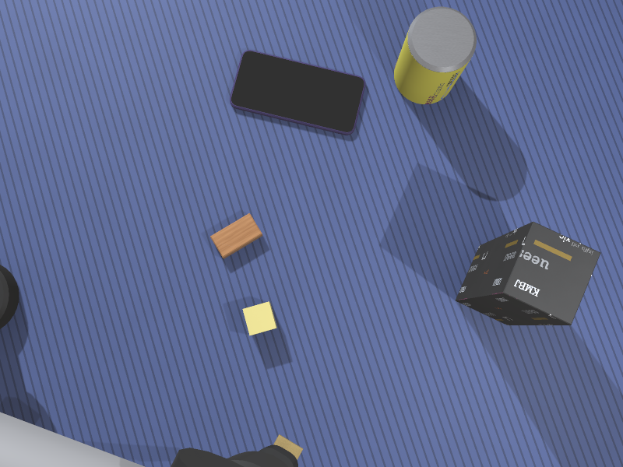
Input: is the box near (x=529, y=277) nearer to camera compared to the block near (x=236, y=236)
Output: yes
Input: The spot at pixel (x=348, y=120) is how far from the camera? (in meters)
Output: 0.787 metres or so.
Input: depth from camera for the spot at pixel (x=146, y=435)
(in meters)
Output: 0.739 metres.
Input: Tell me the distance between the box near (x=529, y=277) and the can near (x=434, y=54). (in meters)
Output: Best guess: 0.259 metres.
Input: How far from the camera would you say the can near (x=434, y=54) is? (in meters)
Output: About 0.693 metres from the camera.
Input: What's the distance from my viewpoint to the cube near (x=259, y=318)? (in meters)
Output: 0.729 metres.
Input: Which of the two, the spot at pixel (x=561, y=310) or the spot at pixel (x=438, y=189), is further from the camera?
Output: I'd go with the spot at pixel (x=438, y=189).
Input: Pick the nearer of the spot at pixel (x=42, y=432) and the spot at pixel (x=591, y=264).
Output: I'd say the spot at pixel (x=42, y=432).
